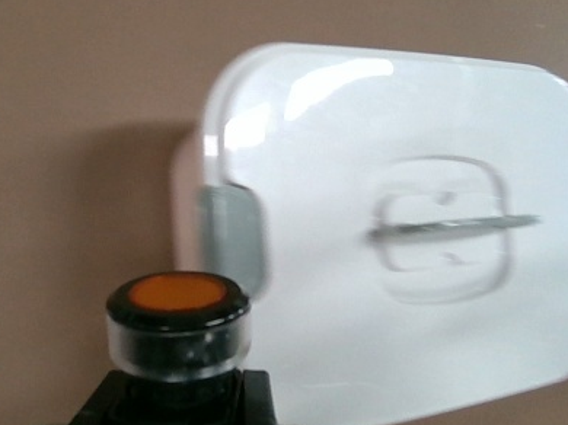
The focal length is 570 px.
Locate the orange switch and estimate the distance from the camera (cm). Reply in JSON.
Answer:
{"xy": [178, 355], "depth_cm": 12.3}

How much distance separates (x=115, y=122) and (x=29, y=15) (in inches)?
4.02

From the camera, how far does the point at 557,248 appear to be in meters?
0.439

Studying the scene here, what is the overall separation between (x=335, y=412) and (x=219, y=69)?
29.3 centimetres

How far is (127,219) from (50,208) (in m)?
0.059

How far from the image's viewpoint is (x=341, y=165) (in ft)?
1.144

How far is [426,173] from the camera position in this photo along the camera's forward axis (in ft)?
1.259

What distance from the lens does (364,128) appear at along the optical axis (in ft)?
1.178

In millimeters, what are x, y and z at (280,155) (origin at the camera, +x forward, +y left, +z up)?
(328, 3, 33)

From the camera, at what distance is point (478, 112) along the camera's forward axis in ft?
1.341

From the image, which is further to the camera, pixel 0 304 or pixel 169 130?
pixel 169 130

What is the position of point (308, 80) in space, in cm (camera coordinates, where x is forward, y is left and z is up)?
(34.0, -1.4, 7.9)

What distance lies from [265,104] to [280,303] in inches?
4.49

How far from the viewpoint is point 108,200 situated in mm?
428

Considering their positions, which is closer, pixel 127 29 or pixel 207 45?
pixel 127 29

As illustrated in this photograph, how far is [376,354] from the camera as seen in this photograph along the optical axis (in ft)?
1.159

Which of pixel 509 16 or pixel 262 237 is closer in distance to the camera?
pixel 262 237

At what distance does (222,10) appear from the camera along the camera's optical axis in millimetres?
484
